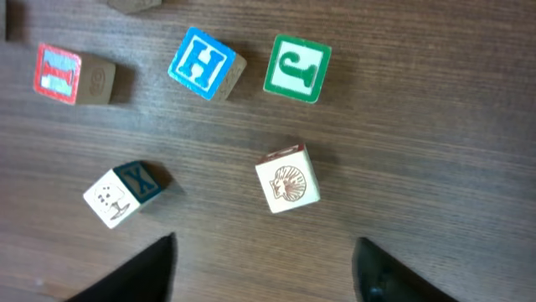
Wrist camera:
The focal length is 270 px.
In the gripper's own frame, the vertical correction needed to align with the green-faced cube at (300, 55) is 5.7 cm up.
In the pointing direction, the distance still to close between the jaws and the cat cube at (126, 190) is 7.1 cm.
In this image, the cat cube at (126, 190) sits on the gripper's left.
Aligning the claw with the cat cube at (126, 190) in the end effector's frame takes 8.8 cm left and 2.2 cm down.
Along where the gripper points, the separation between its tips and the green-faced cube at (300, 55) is 7.8 cm.
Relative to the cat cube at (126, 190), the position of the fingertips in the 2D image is lower.
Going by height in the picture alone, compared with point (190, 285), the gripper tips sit higher.
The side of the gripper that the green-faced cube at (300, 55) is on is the right.
